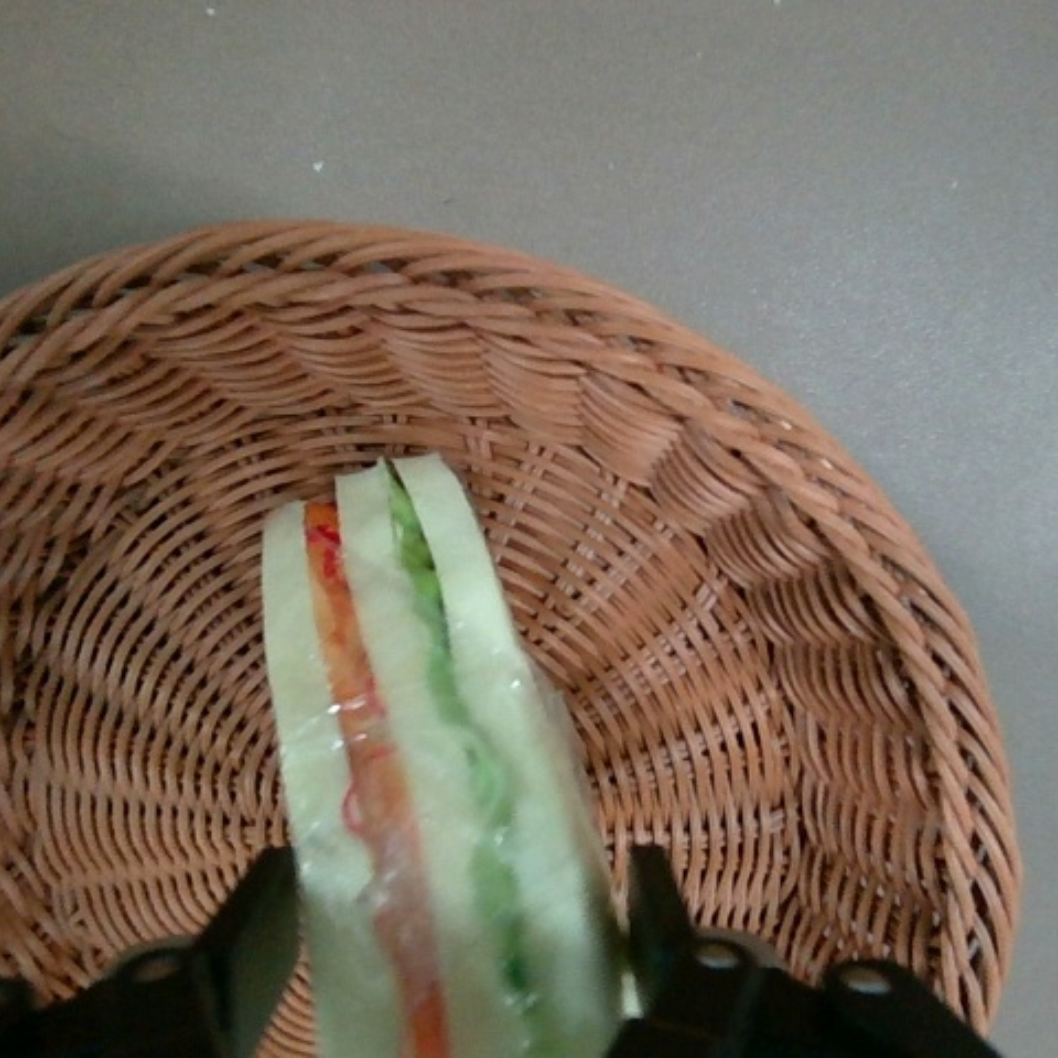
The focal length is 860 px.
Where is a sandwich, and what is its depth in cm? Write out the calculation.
Pixel: (422, 730)
Edges: (284, 790), (572, 747)
Size in pixels = √((572 - 284)² + (790 - 747)²) = 291 px
Actual size ≈ 5.2 cm
Distance from the camera = focal length × actual size / size in pixels = 860 × 5.2 / 291 = 15.4 cm
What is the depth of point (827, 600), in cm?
18.4
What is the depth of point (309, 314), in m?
0.173
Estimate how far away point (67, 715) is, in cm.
23.4
